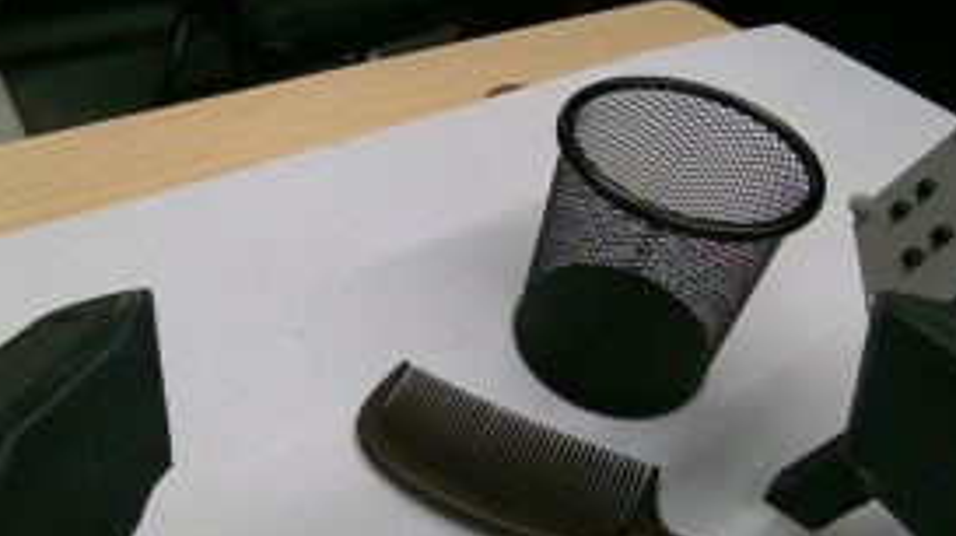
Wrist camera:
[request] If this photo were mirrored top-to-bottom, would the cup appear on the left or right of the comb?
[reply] right
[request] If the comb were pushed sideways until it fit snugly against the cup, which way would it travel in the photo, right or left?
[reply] right
